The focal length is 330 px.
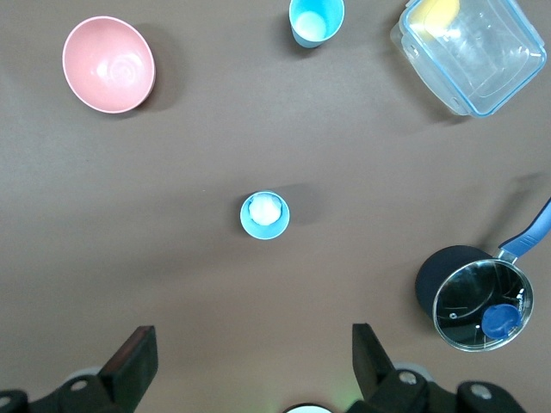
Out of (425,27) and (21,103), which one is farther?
(21,103)

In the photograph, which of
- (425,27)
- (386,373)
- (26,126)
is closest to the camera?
(386,373)

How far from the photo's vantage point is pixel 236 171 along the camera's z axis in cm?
58.5

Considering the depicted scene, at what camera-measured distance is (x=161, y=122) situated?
22.21 inches

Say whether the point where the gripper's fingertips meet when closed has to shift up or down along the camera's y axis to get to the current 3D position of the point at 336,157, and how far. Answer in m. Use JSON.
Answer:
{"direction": "up", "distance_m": 0.148}

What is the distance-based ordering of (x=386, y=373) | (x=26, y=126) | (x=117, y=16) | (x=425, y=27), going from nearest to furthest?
(x=386, y=373) → (x=425, y=27) → (x=117, y=16) → (x=26, y=126)

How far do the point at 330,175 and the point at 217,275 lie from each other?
279 millimetres

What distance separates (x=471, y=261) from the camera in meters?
0.54

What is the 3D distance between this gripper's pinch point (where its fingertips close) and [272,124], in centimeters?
45.2

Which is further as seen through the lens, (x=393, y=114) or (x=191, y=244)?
(x=191, y=244)

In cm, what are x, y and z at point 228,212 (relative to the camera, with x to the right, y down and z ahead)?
(-8.8, 0.9, 60.1)

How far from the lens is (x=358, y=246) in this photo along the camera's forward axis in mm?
617

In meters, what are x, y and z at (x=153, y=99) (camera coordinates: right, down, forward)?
(-0.208, -0.182, 0.555)

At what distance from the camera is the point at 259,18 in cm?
53.1

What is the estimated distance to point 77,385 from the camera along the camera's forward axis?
10.2 centimetres

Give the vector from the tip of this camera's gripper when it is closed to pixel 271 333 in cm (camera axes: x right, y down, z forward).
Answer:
(-0.1, 18.7, 48.9)

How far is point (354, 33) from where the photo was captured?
1.763ft

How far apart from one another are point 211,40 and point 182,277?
0.42 m

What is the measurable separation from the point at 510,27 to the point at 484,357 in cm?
60.6

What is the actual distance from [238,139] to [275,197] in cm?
11.8

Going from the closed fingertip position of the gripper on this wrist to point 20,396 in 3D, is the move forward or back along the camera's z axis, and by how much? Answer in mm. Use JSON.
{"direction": "back", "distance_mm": 64}

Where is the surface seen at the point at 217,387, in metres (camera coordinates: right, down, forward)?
(-0.123, 0.369, 0.678)

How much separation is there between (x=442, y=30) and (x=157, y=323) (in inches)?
27.67

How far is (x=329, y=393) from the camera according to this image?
27.00 inches

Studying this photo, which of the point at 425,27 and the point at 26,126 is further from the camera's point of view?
the point at 26,126

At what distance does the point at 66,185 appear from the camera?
1.918 feet

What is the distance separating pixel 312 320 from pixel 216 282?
0.655 feet
